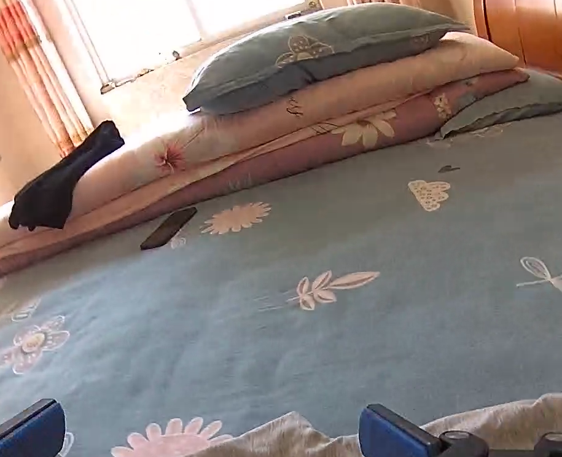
How far does the camera sit from the spot at pixel (x=500, y=422), in mm?
=> Maybe 296 millimetres.
How much distance separates the camera from the spot at pixel (x=438, y=450), in mm?
=> I'd estimate 85 millimetres.
How much distance separates the camera from the spot at pixel (x=287, y=398), in mm?
=> It's roughly 437 millimetres from the lens.
Estimate depth: the spot at pixel (x=478, y=214). (in mm)
=> Looks like 643 millimetres.
depth from camera for the spot at pixel (x=526, y=161)
(in mm)
=> Roughly 755 millimetres from the viewpoint.
